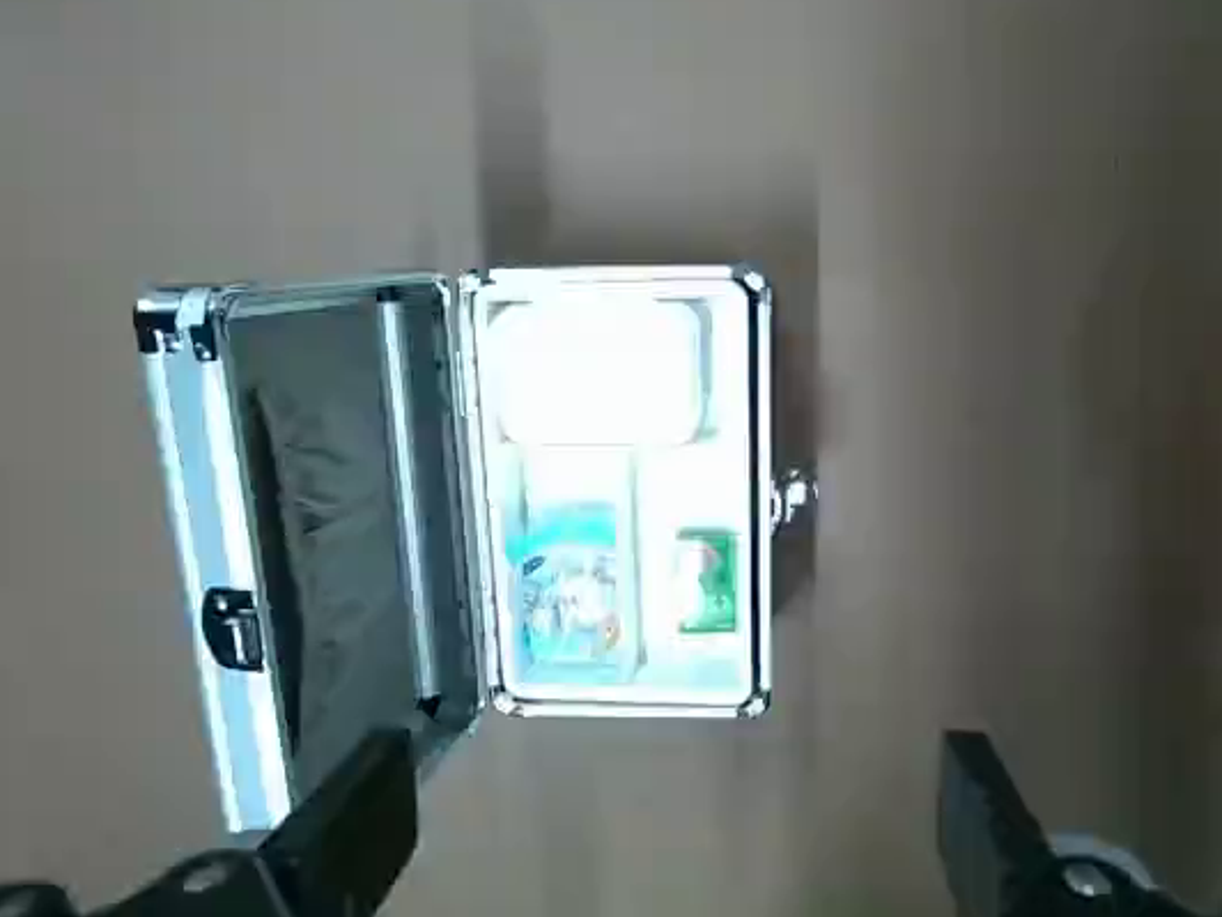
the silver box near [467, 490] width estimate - 27 centimetres
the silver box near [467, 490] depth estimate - 49 centimetres
